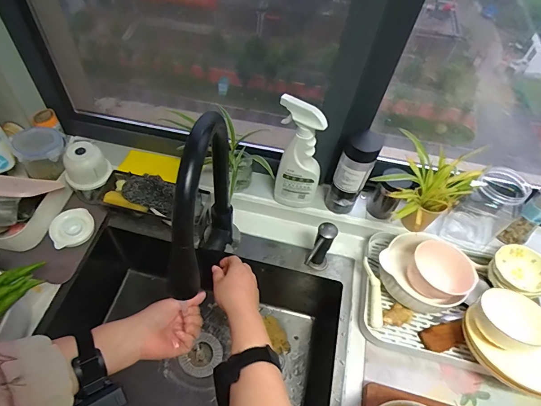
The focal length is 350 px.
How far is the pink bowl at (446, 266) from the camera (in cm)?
67.7
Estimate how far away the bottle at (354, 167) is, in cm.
71.8
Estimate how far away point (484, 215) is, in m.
0.660
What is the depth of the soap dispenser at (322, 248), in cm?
70.3
